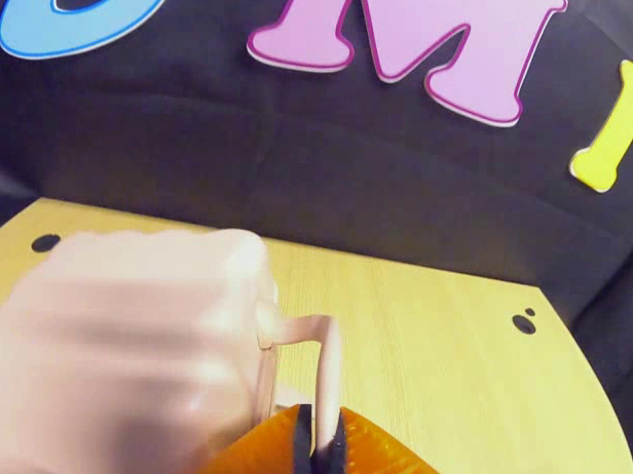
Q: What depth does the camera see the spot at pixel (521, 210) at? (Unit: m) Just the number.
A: 0.495
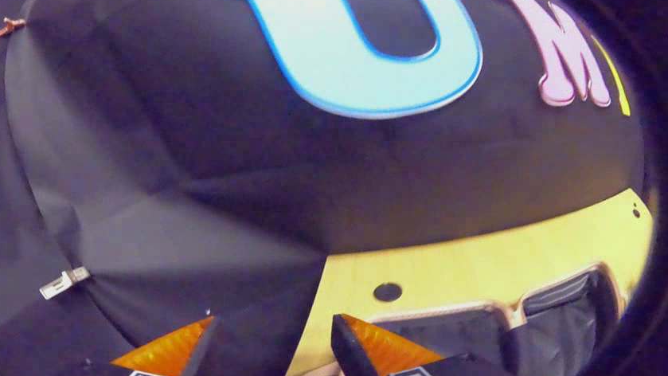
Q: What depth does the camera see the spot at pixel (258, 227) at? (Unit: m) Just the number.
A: 0.459
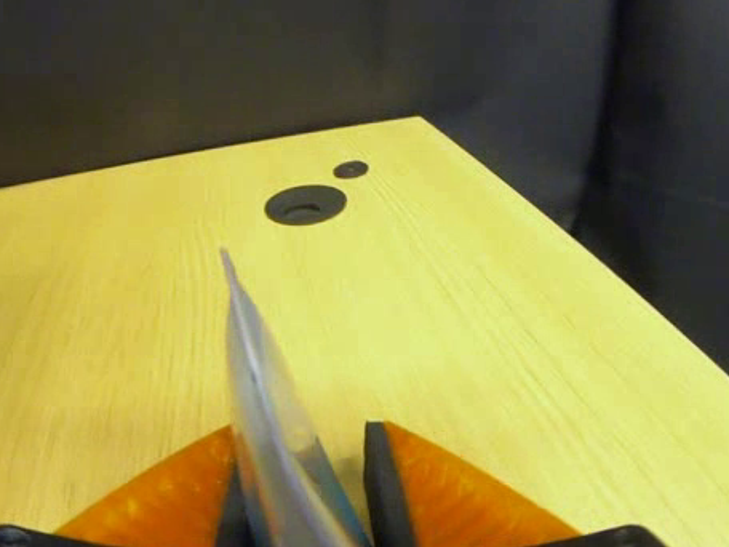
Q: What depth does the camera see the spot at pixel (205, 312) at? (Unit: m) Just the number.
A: 0.256
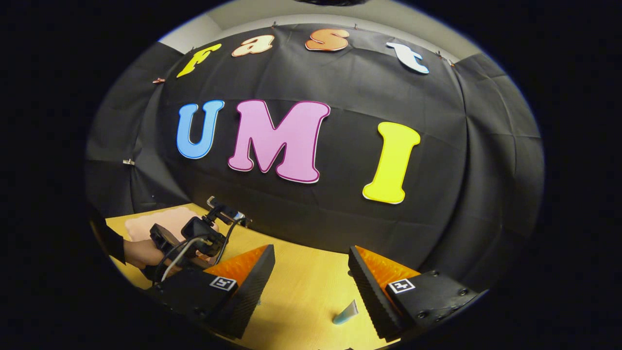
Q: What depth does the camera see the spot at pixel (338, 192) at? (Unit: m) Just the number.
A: 0.506
